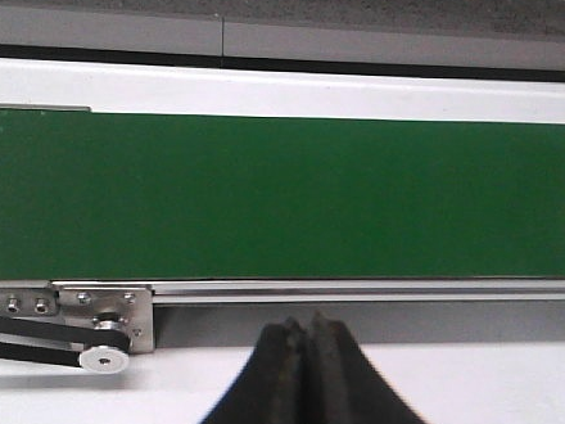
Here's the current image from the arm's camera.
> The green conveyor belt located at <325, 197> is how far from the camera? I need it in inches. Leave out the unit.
16.1
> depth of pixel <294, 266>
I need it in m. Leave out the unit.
0.366
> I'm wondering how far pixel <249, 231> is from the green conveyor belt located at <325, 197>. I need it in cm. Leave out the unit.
5.8
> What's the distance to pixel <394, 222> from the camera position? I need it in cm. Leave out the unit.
39.6
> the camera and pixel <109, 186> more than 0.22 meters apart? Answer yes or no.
yes
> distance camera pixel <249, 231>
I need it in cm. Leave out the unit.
38.2
